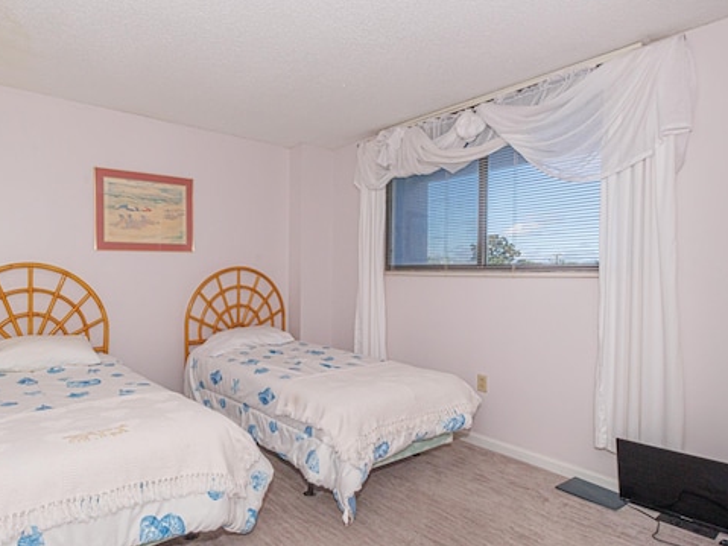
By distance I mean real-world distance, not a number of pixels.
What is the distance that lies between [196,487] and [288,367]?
1.30 meters

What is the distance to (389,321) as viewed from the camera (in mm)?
4063

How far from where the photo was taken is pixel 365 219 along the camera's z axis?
414 cm

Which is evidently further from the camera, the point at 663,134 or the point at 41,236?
the point at 41,236

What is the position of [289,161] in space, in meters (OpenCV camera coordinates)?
(-0.74, -1.08, 4.58)

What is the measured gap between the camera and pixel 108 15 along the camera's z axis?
2.17 metres

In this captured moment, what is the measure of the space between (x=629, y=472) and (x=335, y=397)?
1.60 metres

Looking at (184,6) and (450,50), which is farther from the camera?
(450,50)

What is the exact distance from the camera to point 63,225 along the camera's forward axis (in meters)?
3.22

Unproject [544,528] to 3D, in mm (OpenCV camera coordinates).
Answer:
(863, 1234, 2320)

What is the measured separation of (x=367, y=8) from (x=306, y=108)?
1333 mm

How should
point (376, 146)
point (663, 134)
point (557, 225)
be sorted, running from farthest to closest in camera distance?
point (376, 146) → point (557, 225) → point (663, 134)

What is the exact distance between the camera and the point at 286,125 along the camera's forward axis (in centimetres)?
387

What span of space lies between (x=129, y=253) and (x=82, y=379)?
1342mm

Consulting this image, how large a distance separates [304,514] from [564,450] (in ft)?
5.51

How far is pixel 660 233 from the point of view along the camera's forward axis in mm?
2593

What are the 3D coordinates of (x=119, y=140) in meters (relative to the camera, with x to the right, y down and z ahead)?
(-1.89, -1.02, 3.49)

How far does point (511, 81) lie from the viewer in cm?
314

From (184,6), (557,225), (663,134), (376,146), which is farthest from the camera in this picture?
(376,146)

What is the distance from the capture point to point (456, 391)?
2826mm

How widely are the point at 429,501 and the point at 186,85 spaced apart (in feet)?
9.58

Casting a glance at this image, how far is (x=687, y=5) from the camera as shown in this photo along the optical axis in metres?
2.35
